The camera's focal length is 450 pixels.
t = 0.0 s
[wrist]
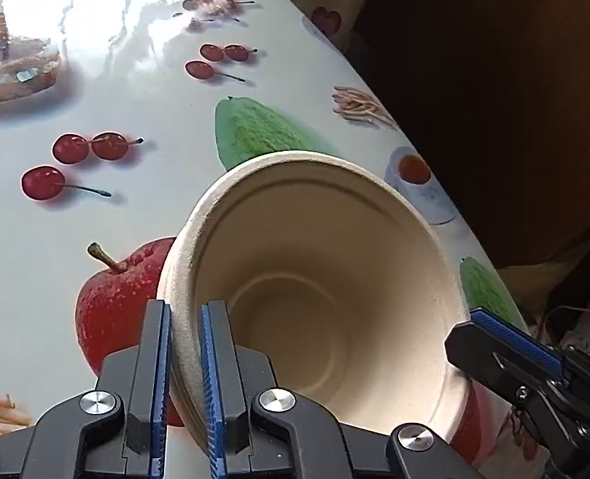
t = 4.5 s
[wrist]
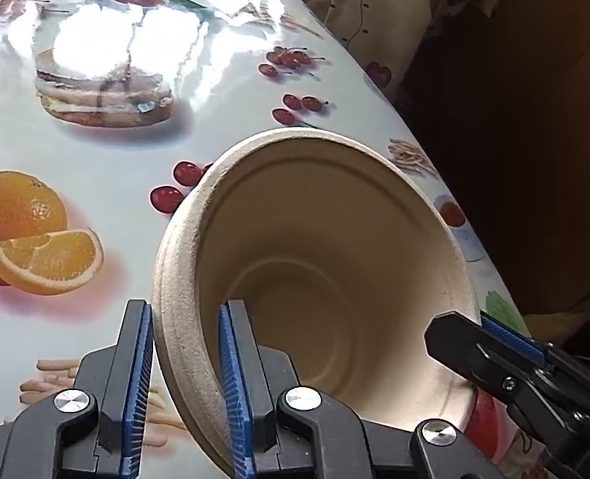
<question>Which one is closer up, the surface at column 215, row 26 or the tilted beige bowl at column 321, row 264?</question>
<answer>The tilted beige bowl at column 321, row 264.</answer>
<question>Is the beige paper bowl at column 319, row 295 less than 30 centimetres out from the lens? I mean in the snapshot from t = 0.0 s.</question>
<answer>Yes.</answer>
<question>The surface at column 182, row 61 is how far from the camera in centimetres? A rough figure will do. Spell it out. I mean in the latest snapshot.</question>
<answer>Thirty-two centimetres.</answer>
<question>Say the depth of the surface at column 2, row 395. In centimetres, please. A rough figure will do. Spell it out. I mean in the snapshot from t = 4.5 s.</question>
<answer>Fourteen centimetres.</answer>
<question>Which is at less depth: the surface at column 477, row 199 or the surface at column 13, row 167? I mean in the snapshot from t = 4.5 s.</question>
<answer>The surface at column 13, row 167.</answer>
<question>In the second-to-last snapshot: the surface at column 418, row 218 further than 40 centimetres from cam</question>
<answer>No.</answer>
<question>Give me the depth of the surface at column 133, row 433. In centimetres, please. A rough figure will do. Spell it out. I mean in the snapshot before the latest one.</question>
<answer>Seven centimetres.</answer>
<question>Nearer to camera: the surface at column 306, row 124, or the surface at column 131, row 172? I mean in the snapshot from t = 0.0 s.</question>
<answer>The surface at column 131, row 172.</answer>
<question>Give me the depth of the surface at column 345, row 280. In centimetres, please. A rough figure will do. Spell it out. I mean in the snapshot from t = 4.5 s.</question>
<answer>Twenty centimetres.</answer>
